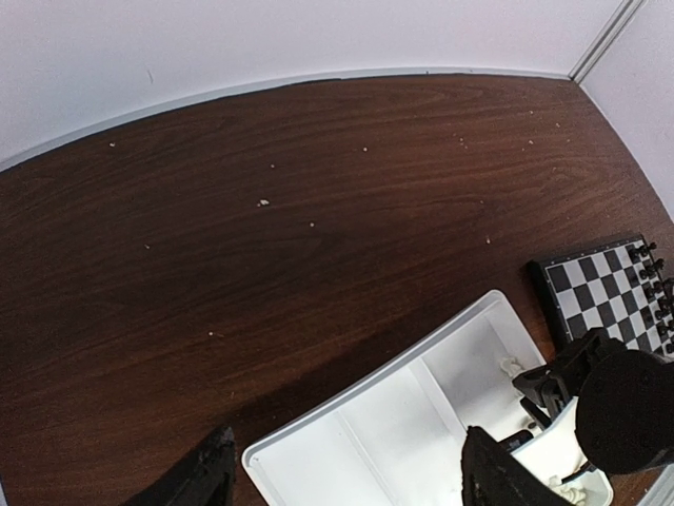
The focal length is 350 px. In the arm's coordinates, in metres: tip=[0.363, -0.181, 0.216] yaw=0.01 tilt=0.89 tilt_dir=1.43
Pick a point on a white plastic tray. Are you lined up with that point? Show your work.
White plastic tray: at (382, 445)
Spot straight below the gripper: (306, 430)
Error right in the image ≈ 0.066 m
Error up in the image ≈ -0.014 m
Image right, in the arm's axes = (cos(yaw), sin(yaw)) = (cos(0.01), sin(0.01)) = (1.000, 0.010)
Image up, in the arm's axes = (-sin(yaw), cos(yaw)) = (-0.010, 1.000)
Move = error right · image right + error up · image up = 0.066 · (1.000, 0.010) + (-0.014) · (-0.010, 1.000) = (0.066, -0.013) m
Goal = tip + move = (0.363, -0.181) + (0.066, -0.013) = (0.429, -0.194) m
Distance to move = √(0.066² + (-0.013)²) = 0.067 m
Lined up (within 0.02 m)? 0.067 ≥ 0.02, so no
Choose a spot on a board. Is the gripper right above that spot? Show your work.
Board: at (597, 287)
Spot straight below the gripper: (306, 430)
Error right in the image ≈ 0.353 m
Error up in the image ≈ 0.143 m
Image right, in the arm's axes = (cos(yaw), sin(yaw)) = (cos(0.01), sin(0.01)) = (1.000, 0.010)
Image up, in the arm's axes = (-sin(yaw), cos(yaw)) = (-0.010, 1.000)
Move = error right · image right + error up · image up = 0.353 · (1.000, 0.010) + 0.143 · (-0.010, 1.000) = (0.352, 0.147) m
Goal = tip + move = (0.363, -0.181) + (0.352, 0.147) = (0.715, -0.034) m
Distance to move = √(0.352² + 0.147²) = 0.381 m
Lined up (within 0.02 m)? 0.381 ≥ 0.02, so no
